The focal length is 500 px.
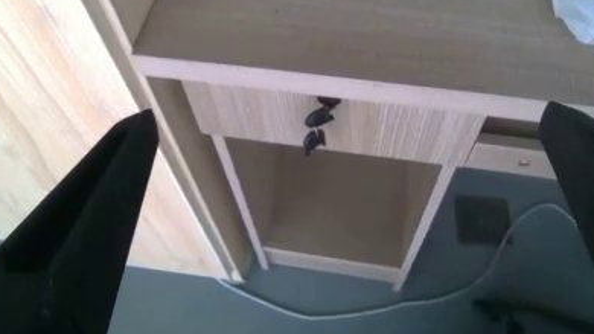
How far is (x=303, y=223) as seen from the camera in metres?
0.948

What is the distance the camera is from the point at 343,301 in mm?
989

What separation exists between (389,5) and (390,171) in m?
0.592

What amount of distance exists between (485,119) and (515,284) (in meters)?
0.667

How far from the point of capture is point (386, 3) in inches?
17.13

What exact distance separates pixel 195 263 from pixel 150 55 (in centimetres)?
53.8

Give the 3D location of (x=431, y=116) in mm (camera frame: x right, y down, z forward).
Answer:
(121, -45, 445)

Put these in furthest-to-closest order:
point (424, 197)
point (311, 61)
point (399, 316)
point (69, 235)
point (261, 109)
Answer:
point (399, 316) > point (424, 197) > point (261, 109) > point (311, 61) > point (69, 235)

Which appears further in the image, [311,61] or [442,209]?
[442,209]

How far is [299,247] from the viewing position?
0.927 metres

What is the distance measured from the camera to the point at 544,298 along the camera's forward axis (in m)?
0.974

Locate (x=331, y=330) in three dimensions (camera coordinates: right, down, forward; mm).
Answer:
(65, 311, 965)

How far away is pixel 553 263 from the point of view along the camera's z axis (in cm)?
100.5

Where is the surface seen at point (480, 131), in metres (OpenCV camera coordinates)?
(0.180, -0.034, 0.487)

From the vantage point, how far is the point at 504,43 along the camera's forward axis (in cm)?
41.1

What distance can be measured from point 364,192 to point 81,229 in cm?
90.1

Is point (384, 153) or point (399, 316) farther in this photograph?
point (399, 316)

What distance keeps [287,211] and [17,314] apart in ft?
2.915

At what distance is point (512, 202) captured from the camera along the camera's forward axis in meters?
1.069

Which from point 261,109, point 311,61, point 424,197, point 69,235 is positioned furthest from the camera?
point 424,197

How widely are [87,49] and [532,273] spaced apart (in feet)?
3.043

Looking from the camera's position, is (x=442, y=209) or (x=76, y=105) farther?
(x=442, y=209)

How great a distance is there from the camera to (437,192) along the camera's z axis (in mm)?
613
